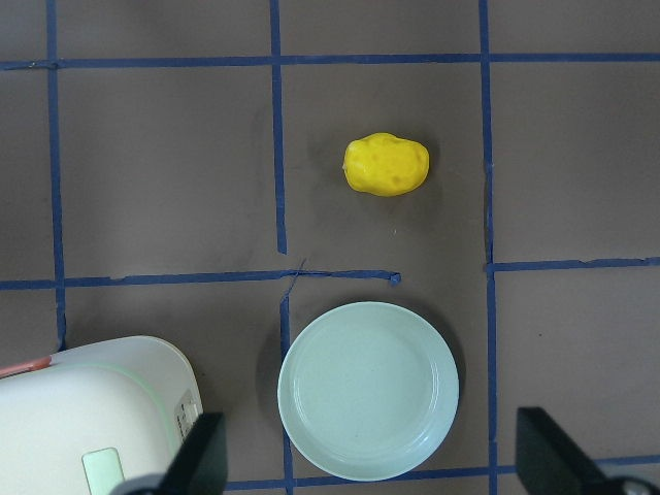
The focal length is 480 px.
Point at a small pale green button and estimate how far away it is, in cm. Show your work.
Location: (104, 473)
Endpoints: (87, 476), (121, 468)
Apparent span = sqrt((121 - 87)**2 + (476 - 468)**2) = 35 px
Real span ~ 2.5 cm
Distance from the camera = focal length * real span / apparent span = 480 * 2.5 / 35 = 34.3 cm
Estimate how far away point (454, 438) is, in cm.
55.0
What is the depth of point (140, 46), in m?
0.52
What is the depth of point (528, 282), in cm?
54.9
